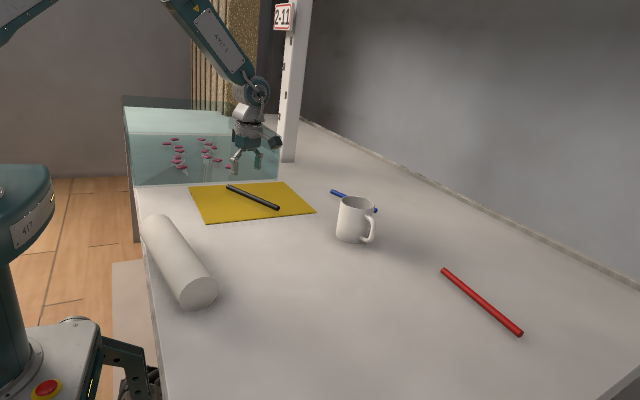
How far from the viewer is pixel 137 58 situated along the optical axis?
2511 mm

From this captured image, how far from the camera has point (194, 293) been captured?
490mm

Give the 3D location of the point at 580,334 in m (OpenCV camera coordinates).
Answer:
(0.446, 0.230, 0.582)

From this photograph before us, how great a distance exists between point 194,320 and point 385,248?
1.411 feet

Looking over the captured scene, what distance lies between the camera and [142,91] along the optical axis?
2.611 metres

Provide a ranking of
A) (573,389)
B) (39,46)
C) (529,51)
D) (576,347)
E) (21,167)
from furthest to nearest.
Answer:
(39,46), (529,51), (21,167), (576,347), (573,389)

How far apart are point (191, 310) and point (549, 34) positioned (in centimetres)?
124.2

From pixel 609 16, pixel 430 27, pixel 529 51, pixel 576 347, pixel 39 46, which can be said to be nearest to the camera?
pixel 576 347

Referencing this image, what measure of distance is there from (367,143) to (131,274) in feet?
4.539

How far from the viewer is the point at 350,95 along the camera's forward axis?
1.955 meters

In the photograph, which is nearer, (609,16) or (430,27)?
(609,16)

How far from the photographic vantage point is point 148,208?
0.776m

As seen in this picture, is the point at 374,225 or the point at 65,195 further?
the point at 65,195

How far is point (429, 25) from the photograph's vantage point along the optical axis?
4.701ft

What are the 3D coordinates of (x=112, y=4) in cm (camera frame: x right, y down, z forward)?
(-141.5, -133.4, 231.9)

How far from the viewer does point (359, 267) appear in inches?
26.60

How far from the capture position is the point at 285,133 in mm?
1191

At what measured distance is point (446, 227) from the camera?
0.913 metres

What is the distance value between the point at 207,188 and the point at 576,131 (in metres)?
1.076

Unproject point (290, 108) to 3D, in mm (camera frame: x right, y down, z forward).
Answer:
(-101, -313, 1162)

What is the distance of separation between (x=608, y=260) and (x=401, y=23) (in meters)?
1.239

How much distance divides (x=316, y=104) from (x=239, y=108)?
1563 millimetres
